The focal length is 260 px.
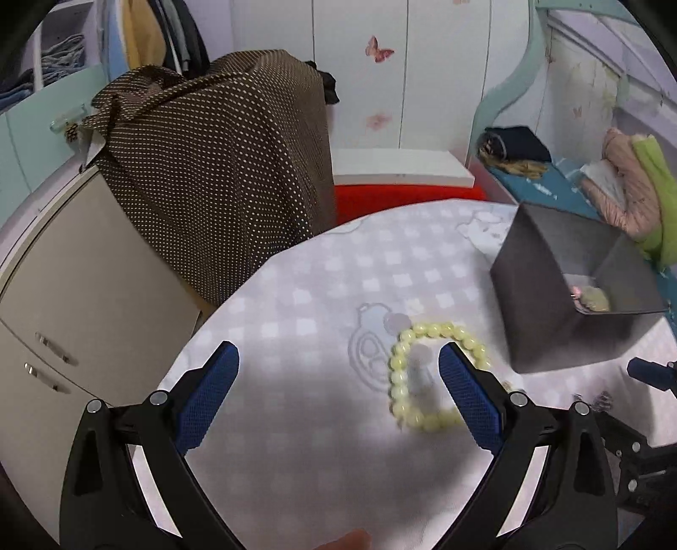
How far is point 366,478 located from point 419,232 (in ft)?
0.623

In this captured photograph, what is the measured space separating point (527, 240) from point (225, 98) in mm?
473

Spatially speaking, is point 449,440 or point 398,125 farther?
point 398,125

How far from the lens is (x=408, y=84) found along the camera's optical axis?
0.903 metres

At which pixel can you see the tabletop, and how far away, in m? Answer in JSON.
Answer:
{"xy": [304, 270], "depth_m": 0.193}

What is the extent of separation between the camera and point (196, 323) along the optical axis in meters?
0.863

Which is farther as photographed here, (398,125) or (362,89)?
(398,125)

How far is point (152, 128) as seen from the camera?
1.219 feet

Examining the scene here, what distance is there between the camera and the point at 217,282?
0.702 metres

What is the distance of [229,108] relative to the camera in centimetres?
35.8

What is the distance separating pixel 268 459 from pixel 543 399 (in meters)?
0.167

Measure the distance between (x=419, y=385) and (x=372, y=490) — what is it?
0.064 m

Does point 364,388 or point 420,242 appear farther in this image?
point 420,242

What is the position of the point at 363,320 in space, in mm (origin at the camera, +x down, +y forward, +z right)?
(31, 163, 15)

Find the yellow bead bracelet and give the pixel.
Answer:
(427, 376)

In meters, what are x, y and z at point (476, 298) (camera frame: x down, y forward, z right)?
(0.019, 0.169, 0.099)

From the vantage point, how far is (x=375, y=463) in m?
0.104

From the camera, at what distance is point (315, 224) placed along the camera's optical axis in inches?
23.08

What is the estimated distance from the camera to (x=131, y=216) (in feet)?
1.709
